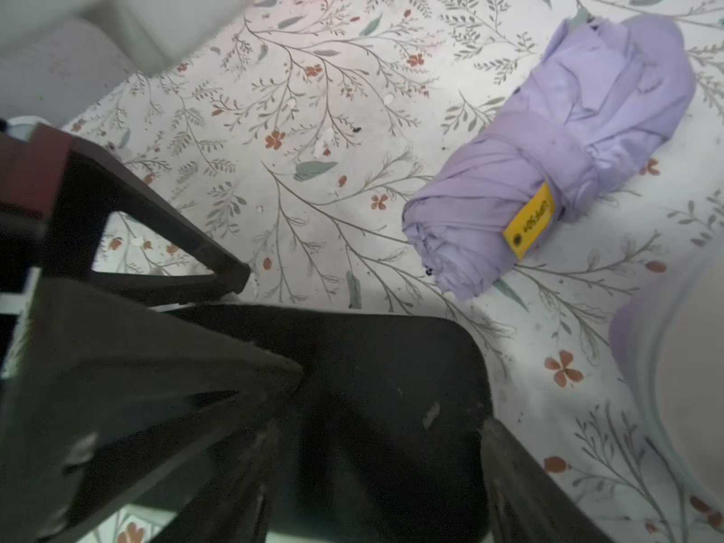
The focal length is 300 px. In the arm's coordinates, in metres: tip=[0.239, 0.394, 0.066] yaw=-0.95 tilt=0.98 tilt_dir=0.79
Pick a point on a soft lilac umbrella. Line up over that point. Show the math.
Soft lilac umbrella: at (580, 127)
Where the gripper would land: (399, 440)
Offset right in the picture ≈ 0.087 m
Offset up in the picture ≈ 0.112 m
Picture right, in the arm's axes = (cos(yaw), sin(yaw)) = (cos(-0.95), sin(-0.95)) = (0.582, -0.813)
Picture up, in the arm's axes = (-sin(yaw), cos(yaw)) = (0.813, 0.582)
Move = offset right × picture right + offset up × picture up = 0.087 × (0.582, -0.813) + 0.112 × (0.813, 0.582) = (0.142, -0.006) m
Goal = tip + move = (0.239, 0.394) + (0.142, -0.006) = (0.381, 0.388) m
Length of the move = √(0.142² + (-0.006)²) = 0.142 m
Lined up already (within 0.02 m)? 0.142 ≥ 0.02, so no
